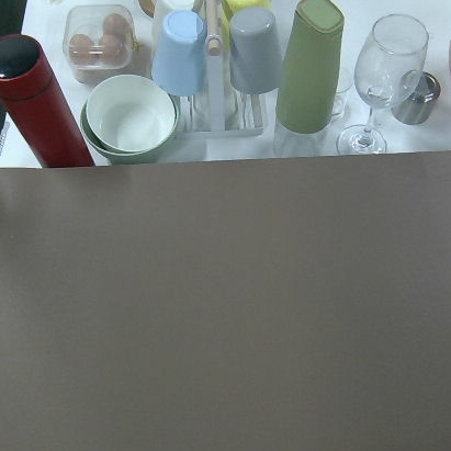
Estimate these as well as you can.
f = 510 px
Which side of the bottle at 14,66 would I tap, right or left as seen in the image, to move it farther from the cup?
Right.
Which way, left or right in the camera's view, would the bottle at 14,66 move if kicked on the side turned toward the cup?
Left.
